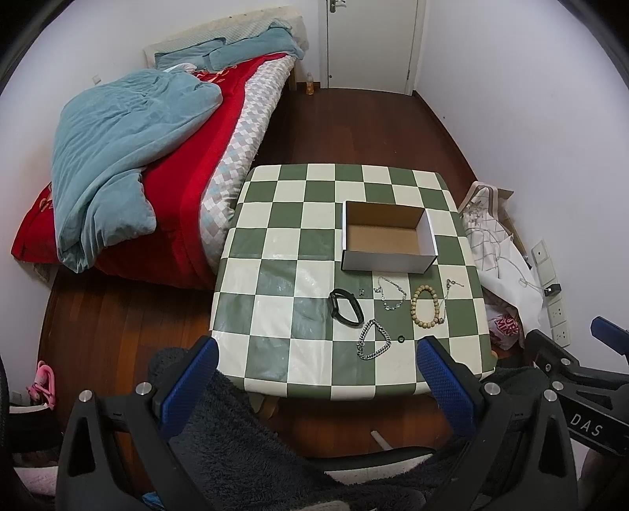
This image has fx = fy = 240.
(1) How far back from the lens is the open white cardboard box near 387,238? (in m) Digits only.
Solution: 0.51
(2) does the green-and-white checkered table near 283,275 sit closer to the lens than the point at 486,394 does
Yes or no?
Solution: no
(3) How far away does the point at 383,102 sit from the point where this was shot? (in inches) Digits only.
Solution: 70
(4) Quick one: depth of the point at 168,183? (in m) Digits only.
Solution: 0.55
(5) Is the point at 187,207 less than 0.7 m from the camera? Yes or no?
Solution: yes
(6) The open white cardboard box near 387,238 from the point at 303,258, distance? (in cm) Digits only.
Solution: 19
